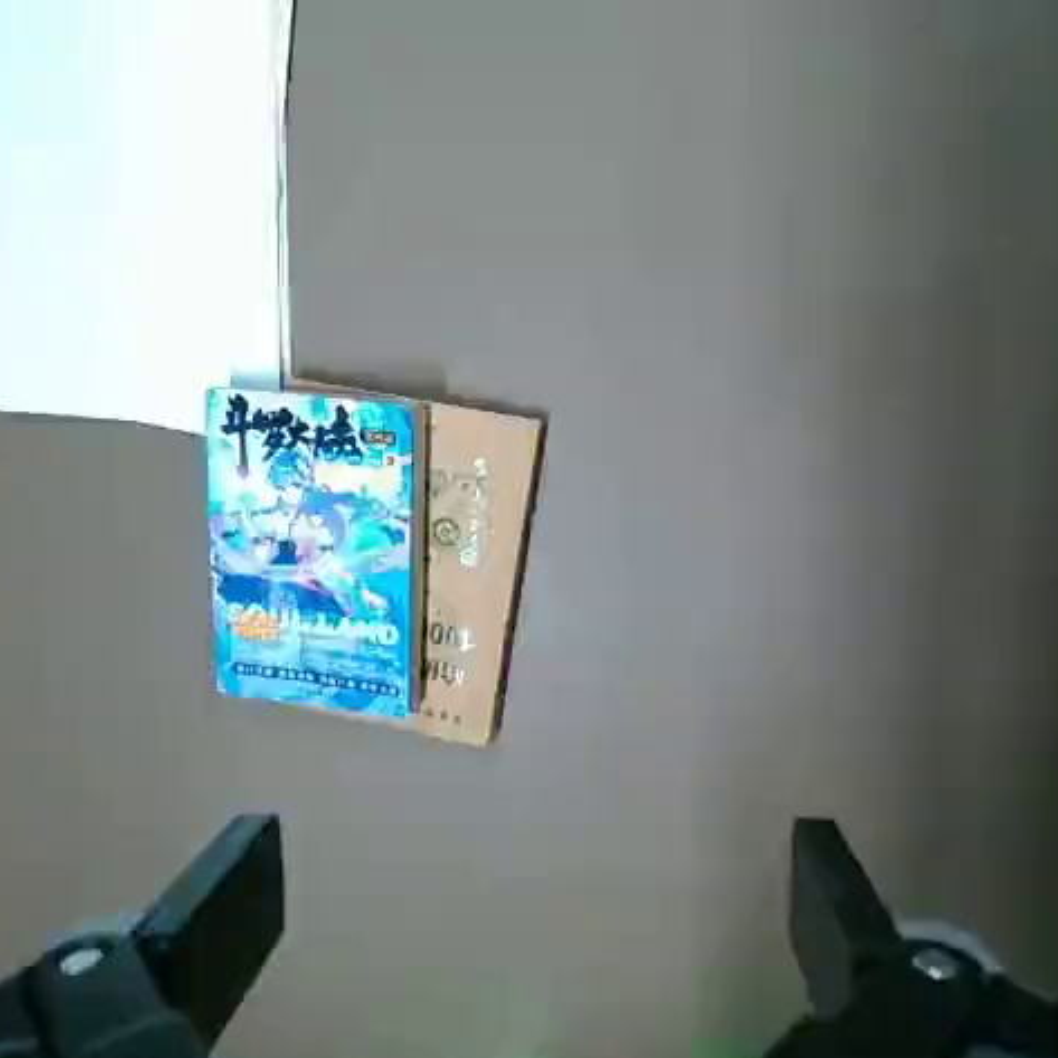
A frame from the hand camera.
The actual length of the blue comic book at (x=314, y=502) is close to 0.209 m.
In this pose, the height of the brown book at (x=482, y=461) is 0.016 m.
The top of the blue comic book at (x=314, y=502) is 0.044 m above the table.
